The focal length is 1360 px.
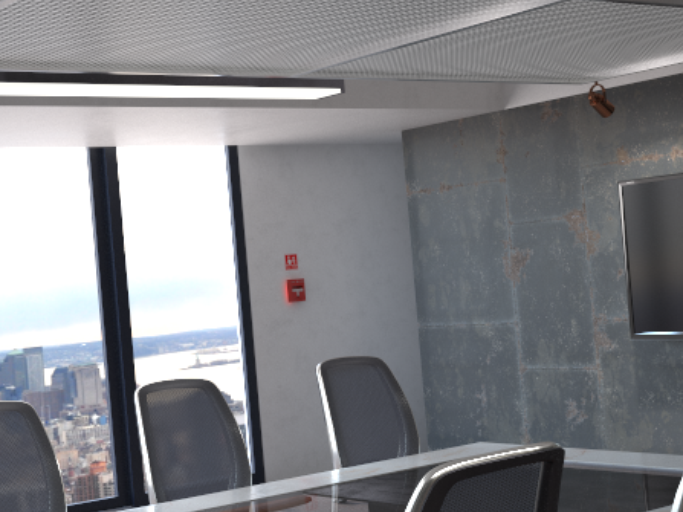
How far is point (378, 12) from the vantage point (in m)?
4.11

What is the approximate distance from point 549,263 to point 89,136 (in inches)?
121

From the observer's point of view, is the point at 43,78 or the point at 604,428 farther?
the point at 604,428

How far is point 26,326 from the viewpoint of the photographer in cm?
893

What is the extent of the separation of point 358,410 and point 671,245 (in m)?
2.86

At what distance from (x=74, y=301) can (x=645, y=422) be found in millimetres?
3809

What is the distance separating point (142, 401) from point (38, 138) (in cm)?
339

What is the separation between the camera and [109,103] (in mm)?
7206

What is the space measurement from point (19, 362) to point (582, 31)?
17.2 feet

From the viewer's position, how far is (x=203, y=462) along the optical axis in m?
5.43

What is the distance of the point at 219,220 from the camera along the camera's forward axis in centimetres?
993

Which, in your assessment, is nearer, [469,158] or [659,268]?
[659,268]

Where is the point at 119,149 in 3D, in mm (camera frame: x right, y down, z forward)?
(-1554, -751, 9421)

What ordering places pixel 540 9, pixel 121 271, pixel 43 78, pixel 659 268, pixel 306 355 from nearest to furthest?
1. pixel 540 9
2. pixel 43 78
3. pixel 659 268
4. pixel 121 271
5. pixel 306 355

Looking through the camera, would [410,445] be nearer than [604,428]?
Yes

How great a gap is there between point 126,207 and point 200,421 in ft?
13.7

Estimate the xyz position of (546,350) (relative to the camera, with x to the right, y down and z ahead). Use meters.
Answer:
(1.33, 0.62, 9.01)

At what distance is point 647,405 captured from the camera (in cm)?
842

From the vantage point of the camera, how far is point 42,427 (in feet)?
16.8

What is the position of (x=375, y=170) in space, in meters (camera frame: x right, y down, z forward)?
(0.26, -0.68, 10.91)

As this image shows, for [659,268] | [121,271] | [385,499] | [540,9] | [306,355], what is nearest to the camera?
[540,9]

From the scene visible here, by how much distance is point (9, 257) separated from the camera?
8885mm

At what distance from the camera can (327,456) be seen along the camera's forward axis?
10.4 metres
